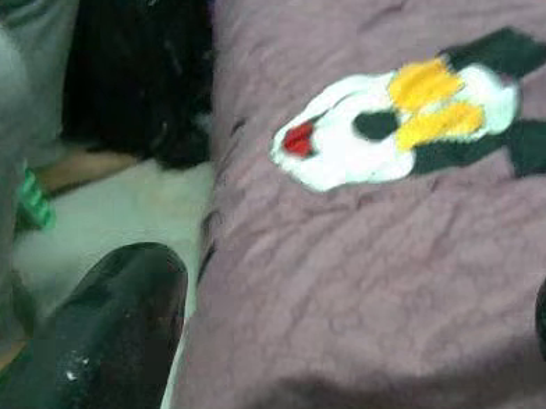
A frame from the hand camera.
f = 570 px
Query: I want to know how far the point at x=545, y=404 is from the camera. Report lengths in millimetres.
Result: Around 242 mm
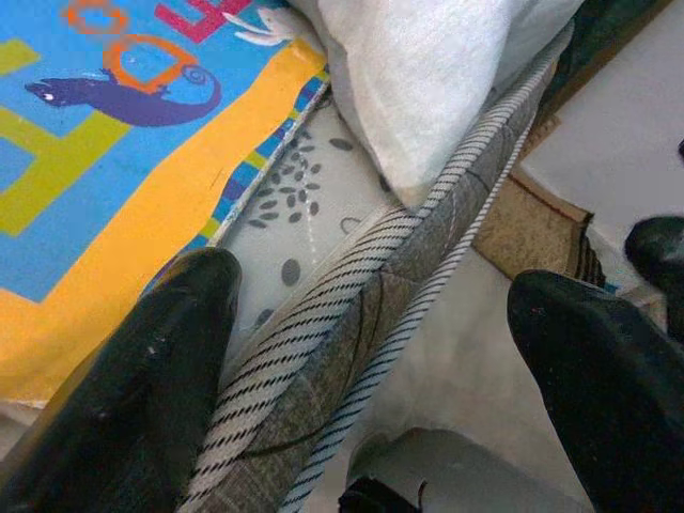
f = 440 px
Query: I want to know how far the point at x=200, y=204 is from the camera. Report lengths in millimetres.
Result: Around 108 mm
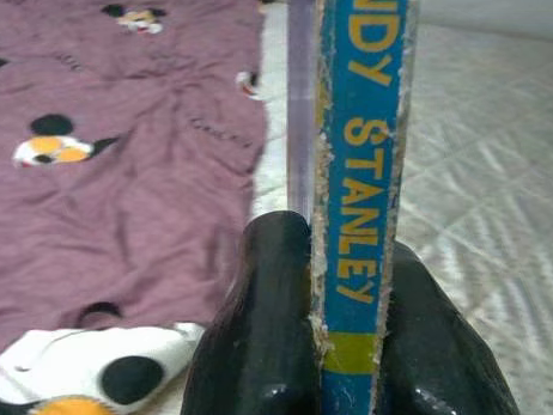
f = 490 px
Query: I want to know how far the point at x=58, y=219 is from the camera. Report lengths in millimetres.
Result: Around 536 mm
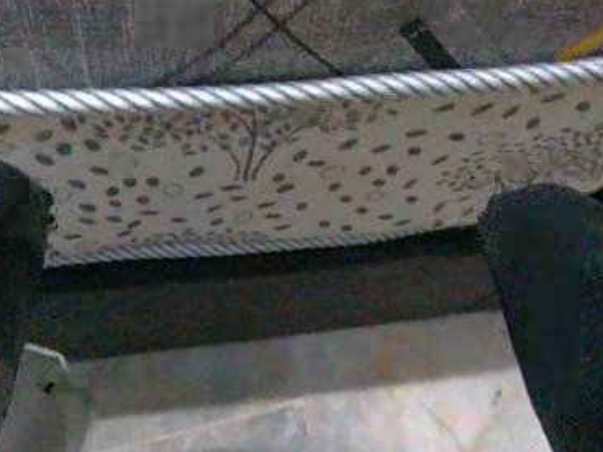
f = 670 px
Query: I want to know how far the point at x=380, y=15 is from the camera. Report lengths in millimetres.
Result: Around 202 mm
